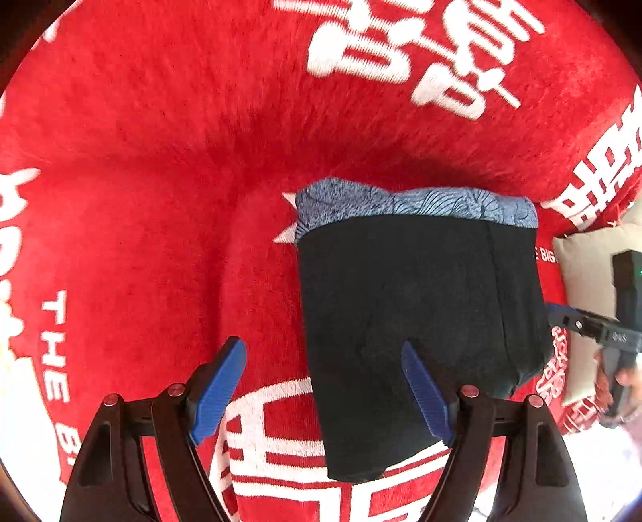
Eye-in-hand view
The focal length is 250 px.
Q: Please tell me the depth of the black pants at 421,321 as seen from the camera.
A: In this image, the depth of the black pants at 421,321 is roughly 14.9 cm.
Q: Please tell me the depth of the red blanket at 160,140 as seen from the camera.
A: In this image, the depth of the red blanket at 160,140 is roughly 14.7 cm.
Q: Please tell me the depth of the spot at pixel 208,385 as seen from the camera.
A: In this image, the depth of the spot at pixel 208,385 is roughly 7.5 cm.
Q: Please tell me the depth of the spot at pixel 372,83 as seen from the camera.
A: In this image, the depth of the spot at pixel 372,83 is roughly 12.5 cm.
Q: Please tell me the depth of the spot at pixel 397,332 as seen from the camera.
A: In this image, the depth of the spot at pixel 397,332 is roughly 14.3 cm.
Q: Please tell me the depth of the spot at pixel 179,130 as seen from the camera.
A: In this image, the depth of the spot at pixel 179,130 is roughly 14.2 cm.
